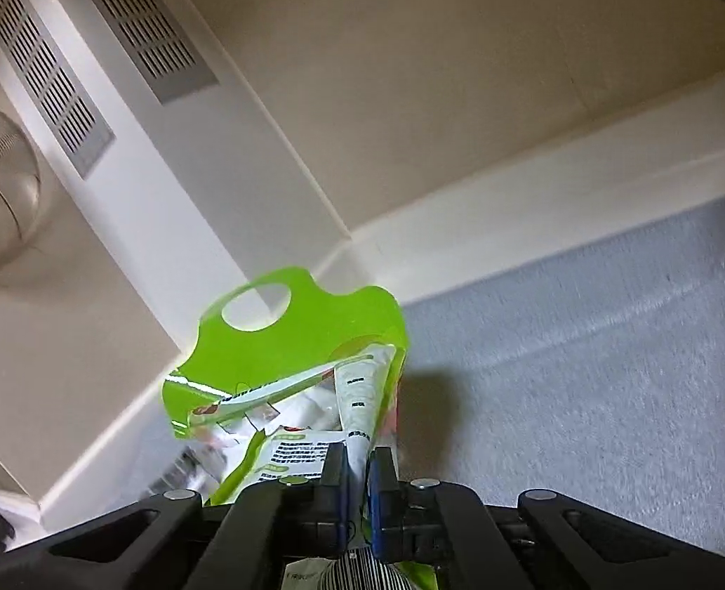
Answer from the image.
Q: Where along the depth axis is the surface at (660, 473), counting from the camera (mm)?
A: 144 mm
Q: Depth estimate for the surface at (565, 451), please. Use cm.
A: 18.3 cm
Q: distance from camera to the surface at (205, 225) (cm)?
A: 42.1 cm
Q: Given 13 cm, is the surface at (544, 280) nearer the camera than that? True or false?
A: false
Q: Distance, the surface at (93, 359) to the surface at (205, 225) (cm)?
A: 17.5 cm
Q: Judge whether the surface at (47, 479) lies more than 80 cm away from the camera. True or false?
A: false
